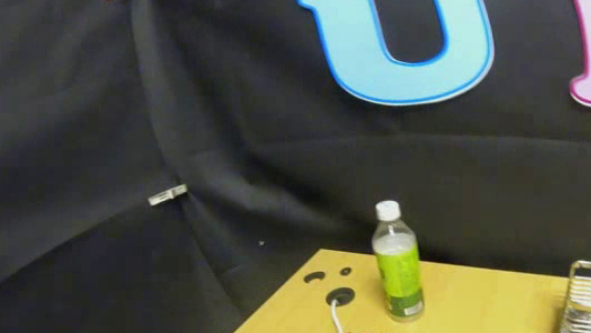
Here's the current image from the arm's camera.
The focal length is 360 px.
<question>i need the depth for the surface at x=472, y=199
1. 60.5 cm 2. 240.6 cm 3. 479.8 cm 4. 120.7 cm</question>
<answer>1</answer>
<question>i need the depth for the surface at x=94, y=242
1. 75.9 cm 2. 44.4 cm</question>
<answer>1</answer>
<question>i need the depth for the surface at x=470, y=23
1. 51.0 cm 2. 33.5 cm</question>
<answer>1</answer>
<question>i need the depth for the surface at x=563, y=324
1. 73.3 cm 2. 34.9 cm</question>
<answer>2</answer>
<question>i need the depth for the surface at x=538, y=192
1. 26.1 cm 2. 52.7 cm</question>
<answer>2</answer>
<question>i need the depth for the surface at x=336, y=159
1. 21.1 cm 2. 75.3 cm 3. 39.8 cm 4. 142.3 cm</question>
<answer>2</answer>
